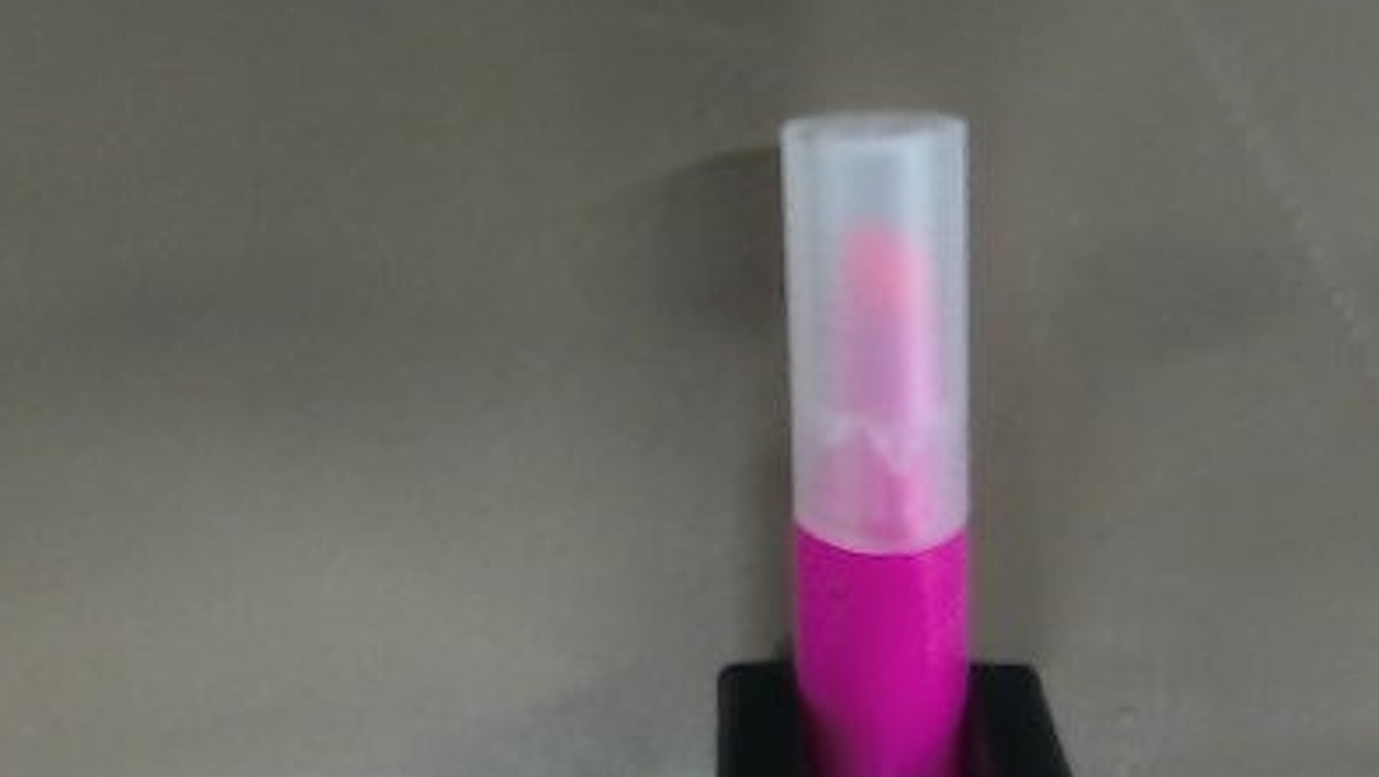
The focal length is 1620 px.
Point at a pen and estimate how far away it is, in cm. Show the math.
Location: (869, 183)
Opposite edges: (796, 565), (964, 565)
Size in pixels = 964 - 796 = 168 px
Actual size ≈ 1.5 cm
Distance = focal length · actual size / size in pixels = 1620 · 1.5 / 168 = 14.5 cm
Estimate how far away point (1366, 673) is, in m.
0.17
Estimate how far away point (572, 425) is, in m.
0.17
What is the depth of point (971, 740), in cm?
14.3
